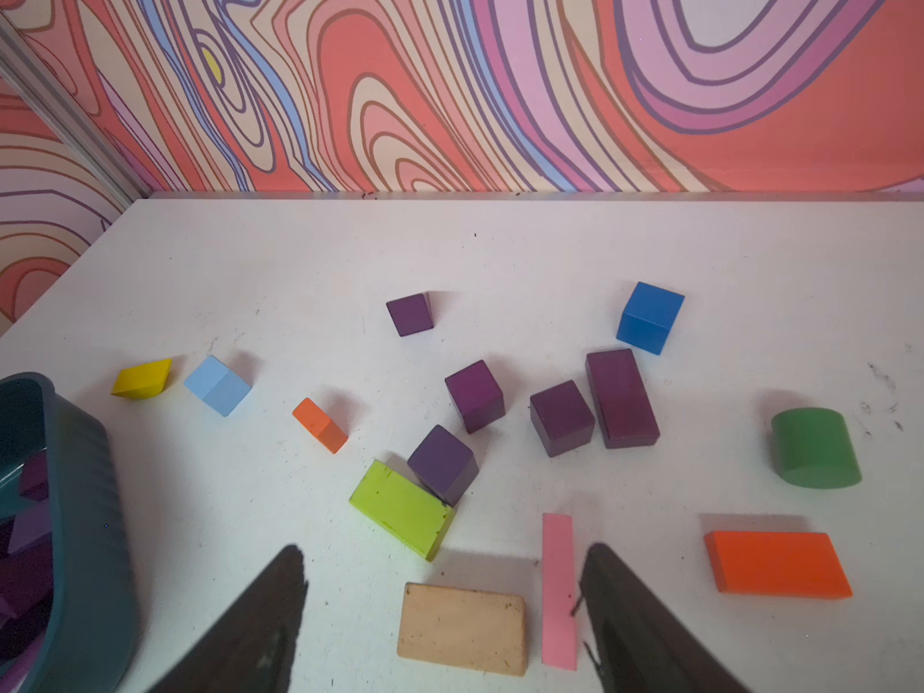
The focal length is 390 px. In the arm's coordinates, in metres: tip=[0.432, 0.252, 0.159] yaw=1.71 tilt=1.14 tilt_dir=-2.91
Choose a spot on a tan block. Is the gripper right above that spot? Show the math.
Tan block: at (461, 626)
Where the gripper would land: (490, 620)
Offset right in the image ≈ -0.013 m
Offset up in the image ≈ -0.002 m
Image right, in the arm's axes = (cos(yaw), sin(yaw)) = (cos(1.71), sin(1.71)) = (-0.139, 0.990)
Image up, in the arm's axes = (-sin(yaw), cos(yaw)) = (-0.990, -0.139)
Move = offset right × image right + offset up × image up = -0.013 × (-0.139, 0.990) + (-0.002) × (-0.990, -0.139) = (0.004, -0.013) m
Goal = tip + move = (0.432, 0.252) + (0.004, -0.013) = (0.436, 0.239) m
Length of the move = √(0.004² + (-0.013)²) = 0.014 m
Lined up (within 0.02 m)? 0.014 < 0.02, so yes
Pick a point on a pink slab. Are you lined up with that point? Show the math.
Pink slab: at (559, 591)
Where the gripper would land: (490, 620)
Offset right in the image ≈ 0.034 m
Offset up in the image ≈ 0.011 m
Image right, in the arm's axes = (cos(yaw), sin(yaw)) = (cos(1.71), sin(1.71)) = (-0.139, 0.990)
Image up, in the arm's axes = (-sin(yaw), cos(yaw)) = (-0.990, -0.139)
Move = offset right × image right + offset up × image up = 0.034 × (-0.139, 0.990) + 0.011 × (-0.990, -0.139) = (-0.016, 0.032) m
Goal = tip + move = (0.432, 0.252) + (-0.016, 0.032) = (0.416, 0.284) m
Length of the move = √((-0.016)² + 0.032²) = 0.036 m
Lined up (within 0.02 m)? 0.036 ≥ 0.02, so no
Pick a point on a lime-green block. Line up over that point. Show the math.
Lime-green block: at (401, 507)
Where the gripper would land: (490, 620)
Offset right in the image ≈ -0.052 m
Offset up in the image ≈ 0.056 m
Image right, in the arm's axes = (cos(yaw), sin(yaw)) = (cos(1.71), sin(1.71)) = (-0.139, 0.990)
Image up, in the arm's axes = (-sin(yaw), cos(yaw)) = (-0.990, -0.139)
Move = offset right × image right + offset up × image up = -0.052 × (-0.139, 0.990) + 0.056 × (-0.990, -0.139) = (-0.048, -0.059) m
Goal = tip + move = (0.432, 0.252) + (-0.048, -0.059) = (0.384, 0.193) m
Length of the move = √((-0.048)² + (-0.059)²) = 0.076 m
Lined up before moving (within 0.02 m)? 0.076 ≥ 0.02, so no
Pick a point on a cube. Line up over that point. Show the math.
Cube: at (443, 462)
Where the gripper would land: (490, 620)
Offset right in the image ≈ -0.023 m
Offset up in the image ≈ 0.075 m
Image right, in the arm's axes = (cos(yaw), sin(yaw)) = (cos(1.71), sin(1.71)) = (-0.139, 0.990)
Image up, in the arm's axes = (-sin(yaw), cos(yaw)) = (-0.990, -0.139)
Move = offset right × image right + offset up × image up = -0.023 × (-0.139, 0.990) + 0.075 × (-0.990, -0.139) = (-0.071, -0.033) m
Goal = tip + move = (0.432, 0.252) + (-0.071, -0.033) = (0.361, 0.219) m
Length of the move = √((-0.071)² + (-0.033)²) = 0.078 m
Lined up before moving (within 0.02 m)? 0.078 ≥ 0.02, so no
